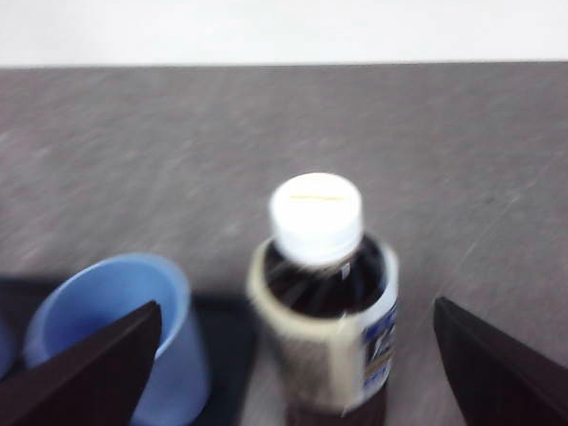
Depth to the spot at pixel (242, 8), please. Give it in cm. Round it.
60
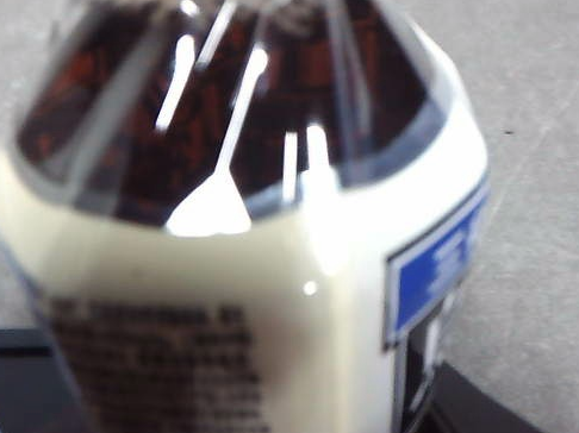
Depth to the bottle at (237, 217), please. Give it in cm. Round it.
5
